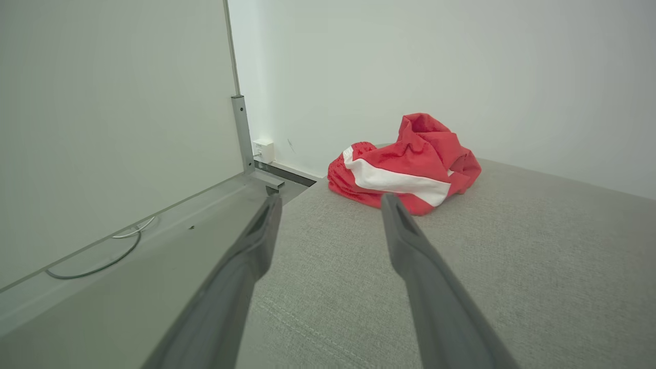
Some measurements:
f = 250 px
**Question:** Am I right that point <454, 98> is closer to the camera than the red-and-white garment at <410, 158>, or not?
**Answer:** nope

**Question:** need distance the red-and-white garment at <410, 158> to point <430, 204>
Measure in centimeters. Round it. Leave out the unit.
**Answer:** 7

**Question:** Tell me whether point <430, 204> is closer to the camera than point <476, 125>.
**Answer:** yep

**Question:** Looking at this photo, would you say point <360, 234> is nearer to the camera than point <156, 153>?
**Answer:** yep

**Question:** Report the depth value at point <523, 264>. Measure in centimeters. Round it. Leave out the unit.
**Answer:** 25

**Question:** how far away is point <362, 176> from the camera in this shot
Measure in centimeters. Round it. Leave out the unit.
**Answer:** 33

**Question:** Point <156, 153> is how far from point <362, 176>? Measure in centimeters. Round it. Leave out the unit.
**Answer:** 68

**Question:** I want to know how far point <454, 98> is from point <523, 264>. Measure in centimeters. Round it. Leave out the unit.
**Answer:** 52

